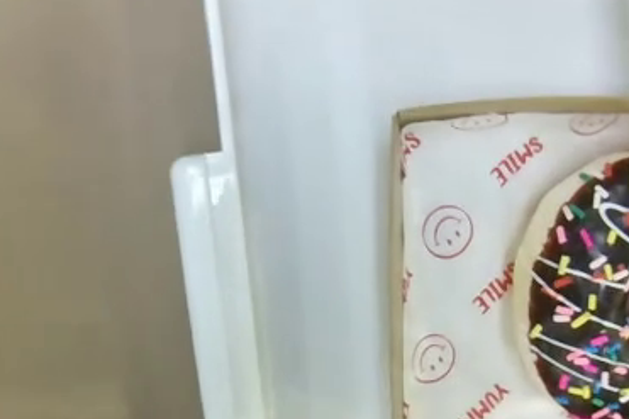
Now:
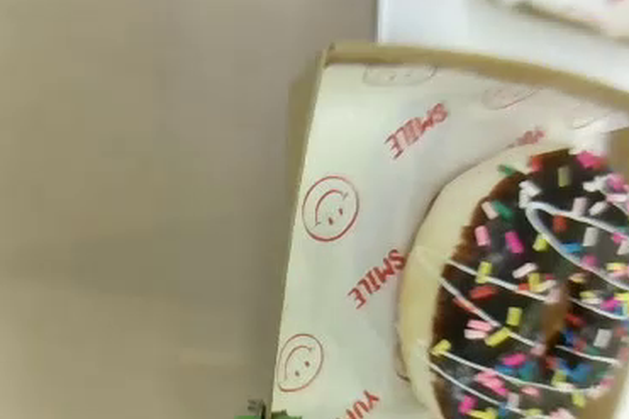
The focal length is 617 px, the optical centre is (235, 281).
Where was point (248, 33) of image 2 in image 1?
out of view
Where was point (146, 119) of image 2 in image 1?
out of view
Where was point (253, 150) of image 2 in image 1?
[84, 138]
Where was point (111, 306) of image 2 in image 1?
out of view
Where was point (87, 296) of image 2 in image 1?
out of view
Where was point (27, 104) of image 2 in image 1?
out of view
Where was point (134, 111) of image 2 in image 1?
out of view
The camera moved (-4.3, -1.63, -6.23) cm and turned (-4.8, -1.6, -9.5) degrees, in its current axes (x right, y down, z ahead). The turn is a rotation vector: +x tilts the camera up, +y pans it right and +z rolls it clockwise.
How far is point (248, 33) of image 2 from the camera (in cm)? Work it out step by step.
In image 1: out of view, so can't triangulate
Depth ≈ 24.2 cm
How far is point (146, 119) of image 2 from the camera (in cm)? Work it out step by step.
In image 1: out of view, so can't triangulate
Depth ≈ 26.0 cm
